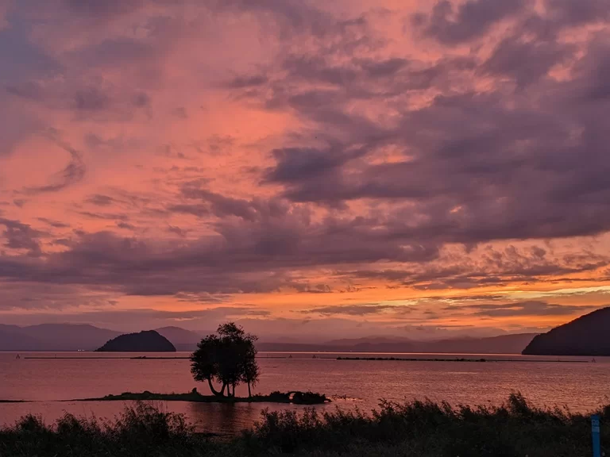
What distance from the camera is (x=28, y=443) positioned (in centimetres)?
2583

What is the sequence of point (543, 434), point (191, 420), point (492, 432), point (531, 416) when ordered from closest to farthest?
point (492, 432) < point (543, 434) < point (531, 416) < point (191, 420)

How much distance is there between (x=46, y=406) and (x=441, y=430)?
6727 centimetres

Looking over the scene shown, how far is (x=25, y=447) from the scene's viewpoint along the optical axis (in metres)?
25.1

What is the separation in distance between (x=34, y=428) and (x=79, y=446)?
5.05 meters

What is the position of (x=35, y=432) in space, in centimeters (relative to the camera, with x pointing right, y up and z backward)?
(-1256, -953, -2735)

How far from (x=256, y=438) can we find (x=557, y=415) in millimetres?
19456

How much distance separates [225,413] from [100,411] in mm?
14878

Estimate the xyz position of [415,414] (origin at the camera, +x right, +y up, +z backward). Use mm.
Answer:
(5864, -9930, -31423)

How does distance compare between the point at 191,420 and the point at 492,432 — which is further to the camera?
the point at 191,420

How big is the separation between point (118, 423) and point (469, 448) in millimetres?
16106

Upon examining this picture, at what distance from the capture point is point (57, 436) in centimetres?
2667

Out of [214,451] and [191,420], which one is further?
[191,420]

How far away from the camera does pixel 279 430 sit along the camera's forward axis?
25.3 meters

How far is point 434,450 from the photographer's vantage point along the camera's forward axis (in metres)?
21.7

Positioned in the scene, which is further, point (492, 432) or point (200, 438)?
point (200, 438)

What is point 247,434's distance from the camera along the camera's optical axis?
81.7 ft

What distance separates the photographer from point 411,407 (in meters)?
32.7

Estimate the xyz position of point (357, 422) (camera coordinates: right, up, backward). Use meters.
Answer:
(2.57, -9.44, -28.62)

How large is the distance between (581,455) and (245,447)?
41.4 ft

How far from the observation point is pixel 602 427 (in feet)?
83.5

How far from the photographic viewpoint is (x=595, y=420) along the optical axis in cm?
1681

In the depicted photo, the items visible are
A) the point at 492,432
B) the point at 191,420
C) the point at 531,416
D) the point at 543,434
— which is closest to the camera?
the point at 492,432
